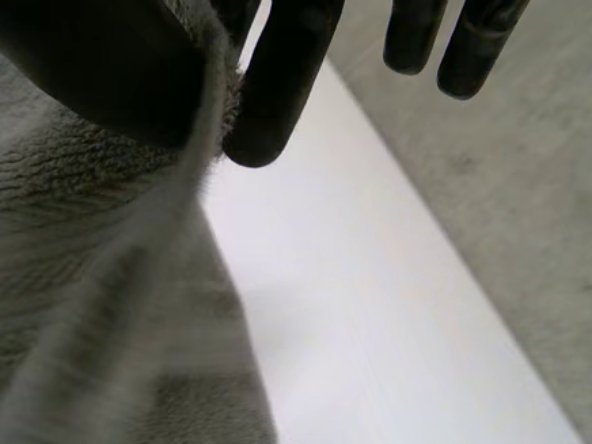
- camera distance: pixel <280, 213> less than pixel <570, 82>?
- yes
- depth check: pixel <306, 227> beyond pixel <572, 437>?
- no
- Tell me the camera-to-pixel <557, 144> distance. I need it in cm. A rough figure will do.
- The camera is 64 centimeters from pixel <557, 144>.
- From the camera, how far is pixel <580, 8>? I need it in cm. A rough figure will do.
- It's about 61 centimeters away.
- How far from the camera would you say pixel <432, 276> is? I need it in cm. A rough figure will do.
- Looks like 63 centimeters.
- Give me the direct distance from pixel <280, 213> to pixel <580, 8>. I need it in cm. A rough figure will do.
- Roughly 42 centimeters in a straight line.
